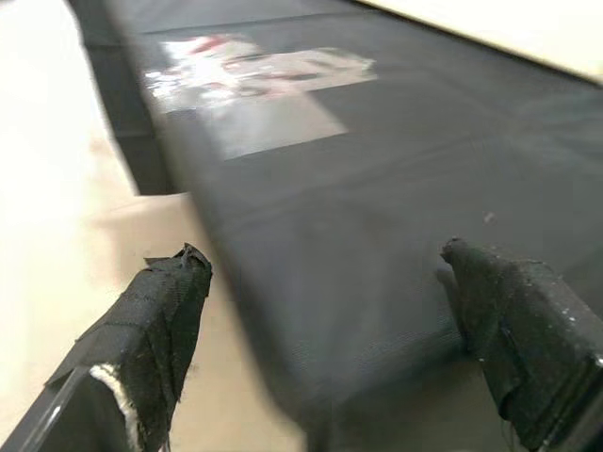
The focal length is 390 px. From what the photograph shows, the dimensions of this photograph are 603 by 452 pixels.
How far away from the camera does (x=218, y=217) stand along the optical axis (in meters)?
0.15

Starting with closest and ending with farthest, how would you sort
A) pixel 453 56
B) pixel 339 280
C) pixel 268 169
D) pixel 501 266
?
pixel 501 266
pixel 339 280
pixel 268 169
pixel 453 56

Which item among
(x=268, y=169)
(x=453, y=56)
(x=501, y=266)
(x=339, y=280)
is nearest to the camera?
(x=501, y=266)

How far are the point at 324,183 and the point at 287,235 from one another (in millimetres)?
38

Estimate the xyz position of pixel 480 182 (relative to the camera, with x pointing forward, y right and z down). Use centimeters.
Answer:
(17.2, 7.9, -2.2)

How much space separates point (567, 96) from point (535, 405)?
0.823 feet

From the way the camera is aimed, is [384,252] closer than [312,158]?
Yes

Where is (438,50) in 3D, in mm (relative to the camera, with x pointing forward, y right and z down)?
(300, 105, -143)

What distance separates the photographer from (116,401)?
61 mm

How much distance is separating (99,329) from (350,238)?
8.6 cm

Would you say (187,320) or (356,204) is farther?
(356,204)

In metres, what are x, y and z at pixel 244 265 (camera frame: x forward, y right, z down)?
(0.133, -0.021, 0.012)

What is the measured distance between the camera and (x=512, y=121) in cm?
22.0

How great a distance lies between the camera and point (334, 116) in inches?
8.44

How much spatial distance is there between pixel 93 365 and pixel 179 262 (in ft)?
0.12

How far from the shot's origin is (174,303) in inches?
3.09

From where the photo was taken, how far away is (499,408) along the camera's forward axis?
0.254 ft

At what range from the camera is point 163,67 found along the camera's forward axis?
25.7 cm

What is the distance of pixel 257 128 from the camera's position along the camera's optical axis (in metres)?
0.20

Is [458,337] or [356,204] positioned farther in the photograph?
[356,204]

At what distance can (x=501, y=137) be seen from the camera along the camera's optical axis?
0.20 meters

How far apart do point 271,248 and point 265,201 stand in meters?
0.03

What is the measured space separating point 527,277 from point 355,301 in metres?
0.05
